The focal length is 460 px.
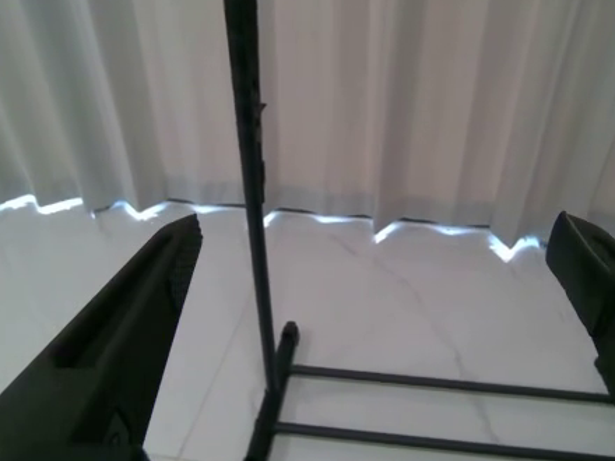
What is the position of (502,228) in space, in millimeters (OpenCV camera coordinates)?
(611, -6, 1376)

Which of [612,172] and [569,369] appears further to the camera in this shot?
[612,172]

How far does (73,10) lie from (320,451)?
4.210 feet

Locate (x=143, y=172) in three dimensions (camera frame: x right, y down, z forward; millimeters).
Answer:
(-526, -187, 1506)

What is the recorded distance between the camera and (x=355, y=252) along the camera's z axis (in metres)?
1.371

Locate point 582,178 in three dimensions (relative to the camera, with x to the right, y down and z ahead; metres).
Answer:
(0.784, -0.150, 1.237)

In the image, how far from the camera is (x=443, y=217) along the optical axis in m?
1.423

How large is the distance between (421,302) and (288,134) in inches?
24.84

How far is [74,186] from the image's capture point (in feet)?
5.191

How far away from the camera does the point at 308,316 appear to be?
1.149 metres

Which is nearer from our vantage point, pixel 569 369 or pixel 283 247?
pixel 569 369

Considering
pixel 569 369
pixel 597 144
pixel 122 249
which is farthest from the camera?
pixel 122 249

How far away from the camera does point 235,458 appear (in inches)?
32.90

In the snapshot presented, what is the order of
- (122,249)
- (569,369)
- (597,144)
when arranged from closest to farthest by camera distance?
(569,369)
(597,144)
(122,249)

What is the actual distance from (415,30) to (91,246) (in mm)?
1117

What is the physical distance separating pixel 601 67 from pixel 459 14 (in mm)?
389

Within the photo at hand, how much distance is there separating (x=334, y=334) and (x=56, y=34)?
3.680ft

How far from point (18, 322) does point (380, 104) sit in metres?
1.087

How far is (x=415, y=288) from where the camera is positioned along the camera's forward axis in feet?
4.027

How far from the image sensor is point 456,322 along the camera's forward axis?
111.7 centimetres

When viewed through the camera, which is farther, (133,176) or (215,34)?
(133,176)

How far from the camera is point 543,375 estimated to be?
972 mm

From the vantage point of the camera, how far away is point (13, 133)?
1479 millimetres
